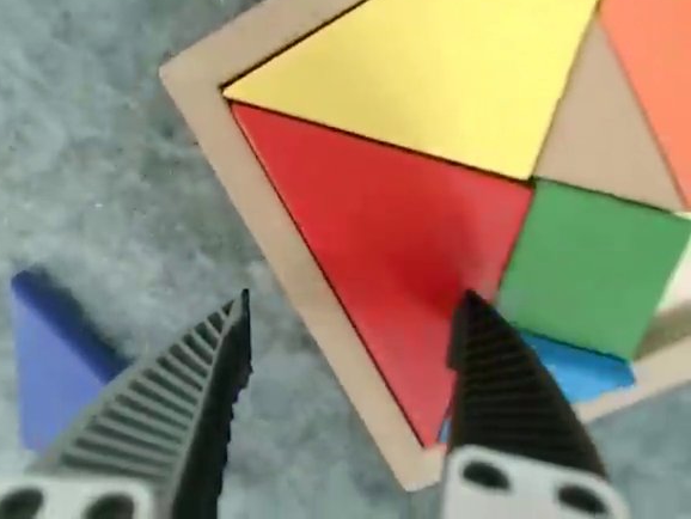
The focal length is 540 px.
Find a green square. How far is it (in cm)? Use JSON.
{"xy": [593, 258], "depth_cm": 11.9}
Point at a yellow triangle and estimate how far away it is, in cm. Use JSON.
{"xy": [447, 67], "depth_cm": 11.0}
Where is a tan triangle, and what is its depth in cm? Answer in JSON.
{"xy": [601, 147], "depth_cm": 11.3}
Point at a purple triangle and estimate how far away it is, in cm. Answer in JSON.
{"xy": [65, 366], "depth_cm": 13.6}
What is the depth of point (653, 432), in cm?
13.5
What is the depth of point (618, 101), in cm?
11.0
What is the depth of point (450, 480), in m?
0.073
